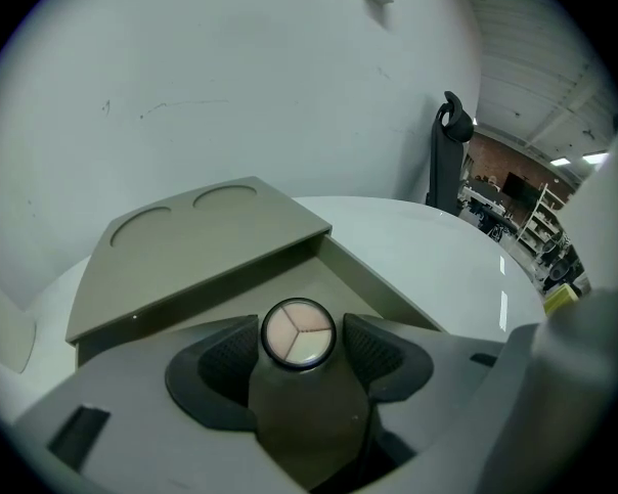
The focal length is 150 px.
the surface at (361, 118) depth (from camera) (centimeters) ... 32
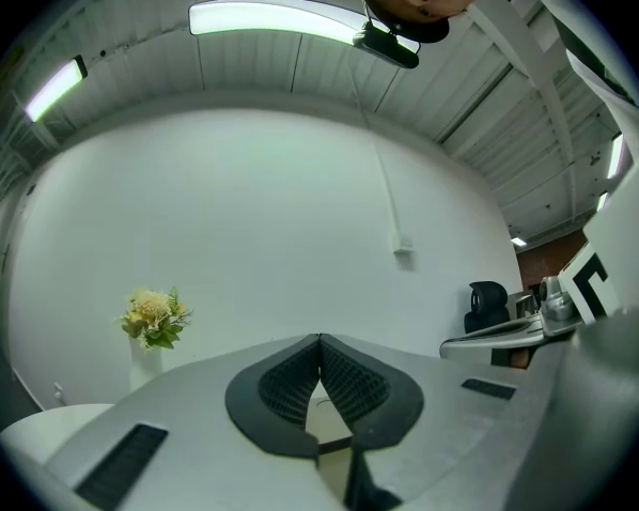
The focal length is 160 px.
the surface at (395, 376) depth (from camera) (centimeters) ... 6
